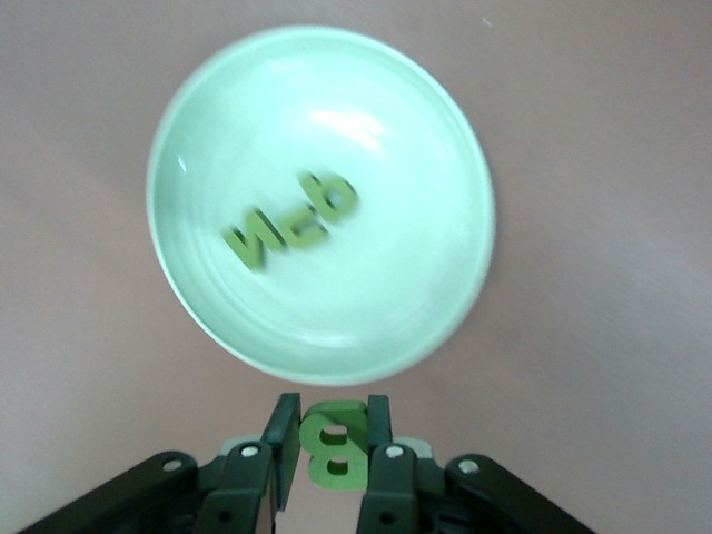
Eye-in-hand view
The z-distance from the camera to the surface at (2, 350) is thirty-four centimetres.
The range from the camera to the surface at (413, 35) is twenty-three centimetres.
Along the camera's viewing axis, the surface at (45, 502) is thirty-eight centimetres out.
